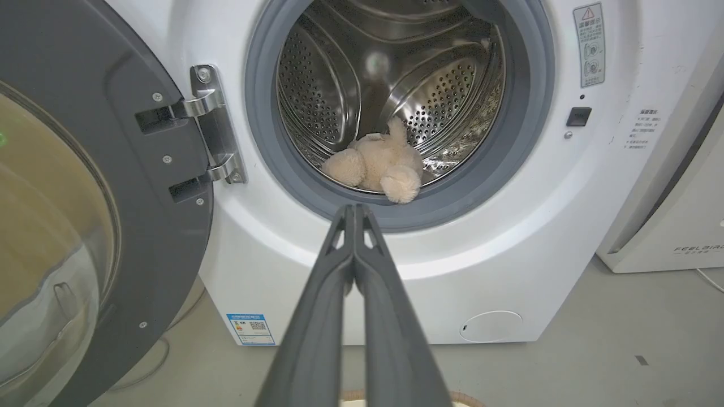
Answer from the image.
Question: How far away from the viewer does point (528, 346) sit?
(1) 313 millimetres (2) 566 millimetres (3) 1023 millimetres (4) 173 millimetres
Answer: (2) 566 millimetres

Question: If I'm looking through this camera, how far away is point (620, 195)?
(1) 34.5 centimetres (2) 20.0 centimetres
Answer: (1) 34.5 centimetres

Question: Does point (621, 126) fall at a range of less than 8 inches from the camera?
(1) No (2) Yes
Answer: (1) No

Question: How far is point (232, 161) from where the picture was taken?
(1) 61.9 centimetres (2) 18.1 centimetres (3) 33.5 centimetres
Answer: (3) 33.5 centimetres

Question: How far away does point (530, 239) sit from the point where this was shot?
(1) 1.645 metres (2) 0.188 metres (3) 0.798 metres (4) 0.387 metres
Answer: (4) 0.387 metres

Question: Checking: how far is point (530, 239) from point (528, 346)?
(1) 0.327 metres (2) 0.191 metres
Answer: (1) 0.327 metres

